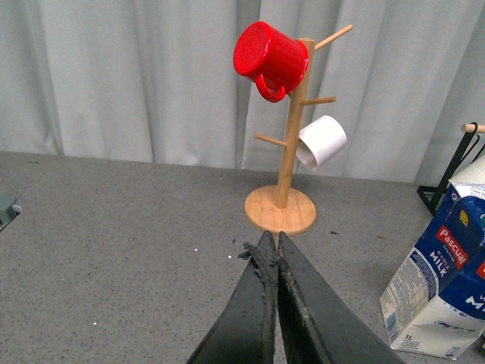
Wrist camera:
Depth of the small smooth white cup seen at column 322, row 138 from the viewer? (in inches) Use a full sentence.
By my estimate, the small smooth white cup seen at column 322, row 138 is 18.5 inches from the camera.
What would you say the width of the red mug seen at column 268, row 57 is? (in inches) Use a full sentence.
From the image, the width of the red mug seen at column 268, row 57 is estimated at 3.6 inches.
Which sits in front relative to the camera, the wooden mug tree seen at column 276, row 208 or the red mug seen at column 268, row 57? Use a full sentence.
Checking the wooden mug tree seen at column 276, row 208 against the red mug seen at column 268, row 57, the one with less depth is the red mug.
